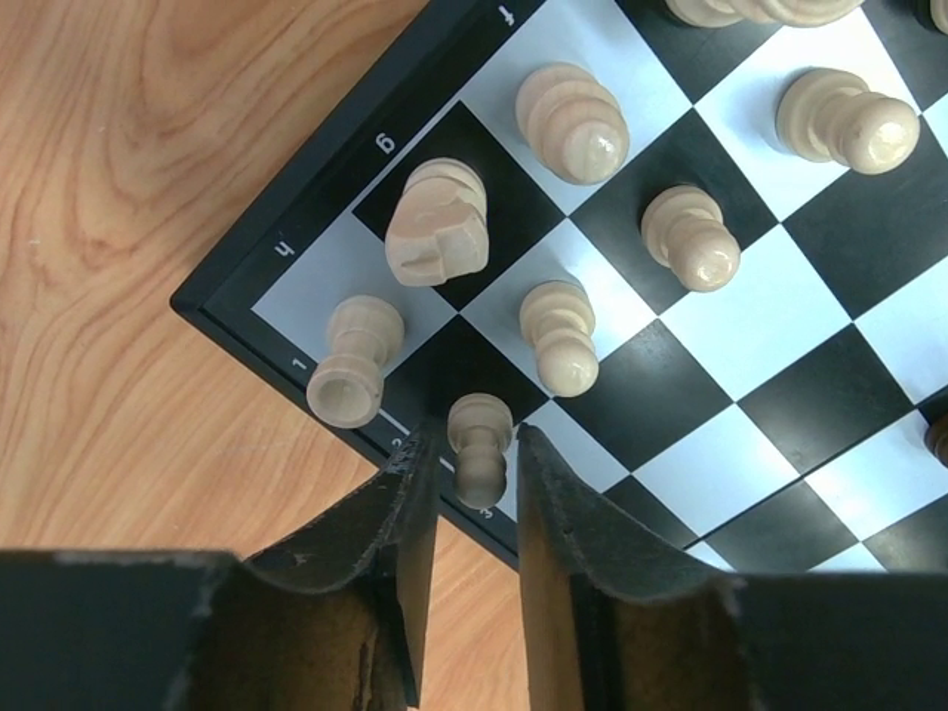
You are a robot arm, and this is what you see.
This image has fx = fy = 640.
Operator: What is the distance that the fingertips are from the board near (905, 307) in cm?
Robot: 10.1 centimetres
